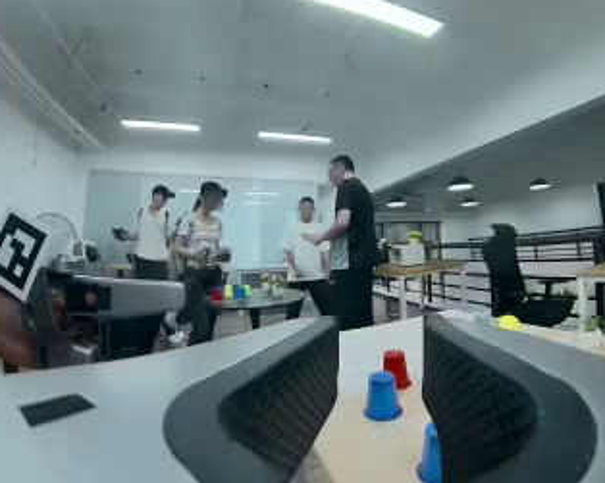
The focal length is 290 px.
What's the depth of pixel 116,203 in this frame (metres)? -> around 5.18 m
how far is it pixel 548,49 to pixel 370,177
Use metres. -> around 4.35 m
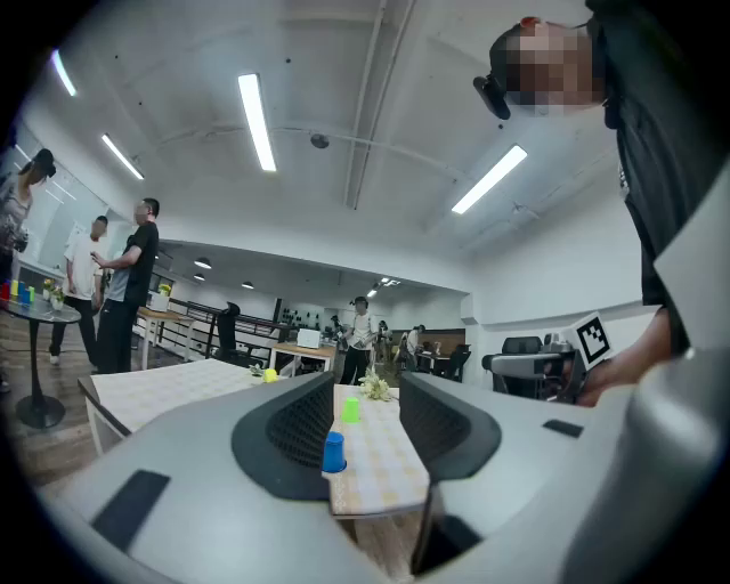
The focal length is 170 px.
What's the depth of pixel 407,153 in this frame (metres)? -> around 1.73 m
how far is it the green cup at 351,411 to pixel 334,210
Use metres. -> around 3.41 m
